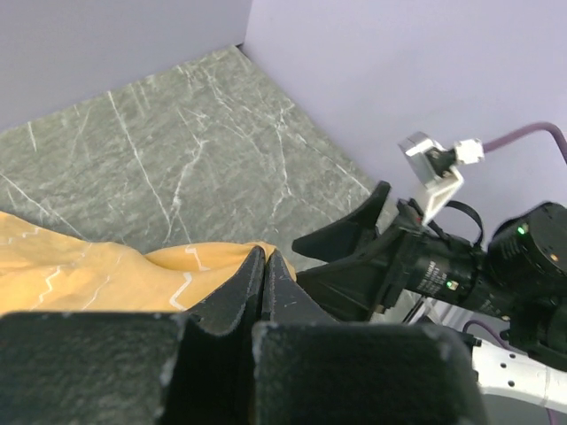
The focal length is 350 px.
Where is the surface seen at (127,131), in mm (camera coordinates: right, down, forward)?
(-291, -156, 646)

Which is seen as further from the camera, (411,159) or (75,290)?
(75,290)

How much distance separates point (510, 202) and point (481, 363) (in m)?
0.31

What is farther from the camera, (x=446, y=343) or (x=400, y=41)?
(x=400, y=41)

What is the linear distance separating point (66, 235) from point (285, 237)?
356mm

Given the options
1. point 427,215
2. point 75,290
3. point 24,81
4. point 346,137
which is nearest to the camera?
point 427,215

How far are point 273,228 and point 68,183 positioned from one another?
355mm

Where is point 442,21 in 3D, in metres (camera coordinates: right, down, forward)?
(0.249, -0.300, 0.532)

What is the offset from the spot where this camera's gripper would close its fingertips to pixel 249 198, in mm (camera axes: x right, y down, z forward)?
(-56, -48, 509)

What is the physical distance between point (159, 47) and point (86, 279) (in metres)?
0.48

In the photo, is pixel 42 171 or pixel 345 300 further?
pixel 42 171

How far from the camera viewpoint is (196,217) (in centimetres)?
61.0

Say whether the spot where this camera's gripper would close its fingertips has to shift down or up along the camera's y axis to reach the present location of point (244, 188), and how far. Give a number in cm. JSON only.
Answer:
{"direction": "up", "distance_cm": 6.9}

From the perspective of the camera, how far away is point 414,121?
2.156ft

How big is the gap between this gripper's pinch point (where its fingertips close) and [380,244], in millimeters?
140

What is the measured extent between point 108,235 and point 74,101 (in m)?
0.28

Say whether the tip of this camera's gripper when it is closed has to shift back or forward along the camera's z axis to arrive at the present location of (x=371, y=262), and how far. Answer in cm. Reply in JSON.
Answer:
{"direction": "forward", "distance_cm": 12.2}

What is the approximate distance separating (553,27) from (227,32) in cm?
61.6

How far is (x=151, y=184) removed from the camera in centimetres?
61.3

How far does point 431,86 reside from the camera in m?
0.60

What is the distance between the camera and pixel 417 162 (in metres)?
0.28

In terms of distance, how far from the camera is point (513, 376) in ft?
1.41

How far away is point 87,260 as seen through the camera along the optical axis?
0.48m

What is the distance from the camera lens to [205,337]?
0.135 feet

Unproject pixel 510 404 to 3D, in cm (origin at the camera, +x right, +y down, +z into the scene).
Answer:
(40.5, 33.6, 60.8)

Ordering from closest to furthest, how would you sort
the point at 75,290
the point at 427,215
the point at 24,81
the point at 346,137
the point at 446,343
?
the point at 446,343, the point at 427,215, the point at 75,290, the point at 24,81, the point at 346,137

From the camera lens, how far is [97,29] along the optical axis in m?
0.56
